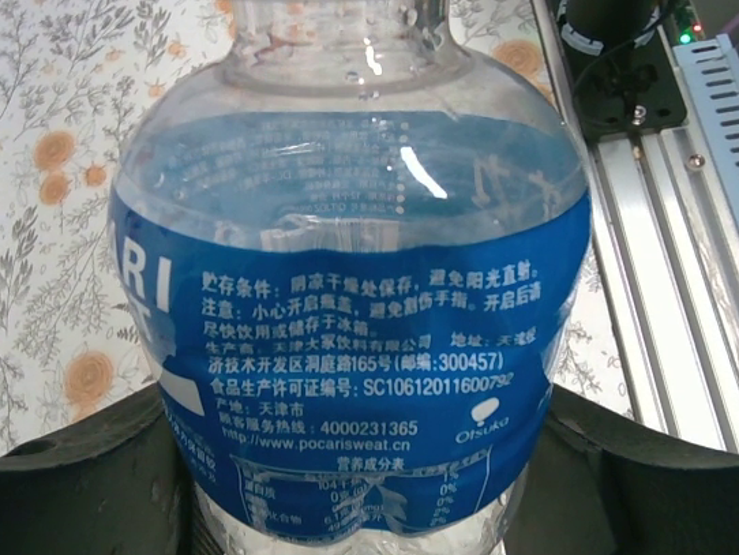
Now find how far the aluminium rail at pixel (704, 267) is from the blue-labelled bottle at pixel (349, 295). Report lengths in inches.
Around 14.6 inches.
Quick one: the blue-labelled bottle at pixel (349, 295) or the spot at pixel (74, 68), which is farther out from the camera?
I'd go with the spot at pixel (74, 68).
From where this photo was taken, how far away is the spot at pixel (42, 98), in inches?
19.3 inches.
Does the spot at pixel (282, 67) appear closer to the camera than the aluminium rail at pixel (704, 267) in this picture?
Yes
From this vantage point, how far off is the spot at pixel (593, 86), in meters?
Close to 0.394 meters.
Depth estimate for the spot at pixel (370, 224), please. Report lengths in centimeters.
That's 5.3 centimeters.
